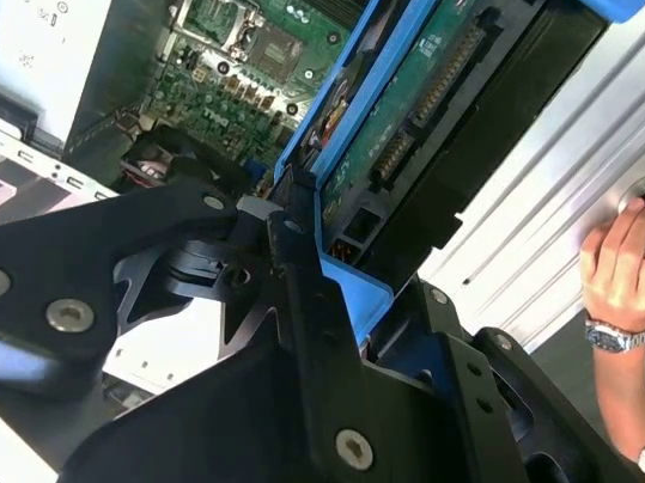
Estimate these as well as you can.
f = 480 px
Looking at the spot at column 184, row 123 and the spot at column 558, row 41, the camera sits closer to the spot at column 558, row 41.
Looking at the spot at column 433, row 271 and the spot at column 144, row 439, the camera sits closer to the spot at column 144, row 439.
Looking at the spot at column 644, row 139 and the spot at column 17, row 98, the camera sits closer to the spot at column 17, row 98.
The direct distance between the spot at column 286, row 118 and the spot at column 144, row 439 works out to 429 mm.
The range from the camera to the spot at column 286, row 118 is 464 mm.
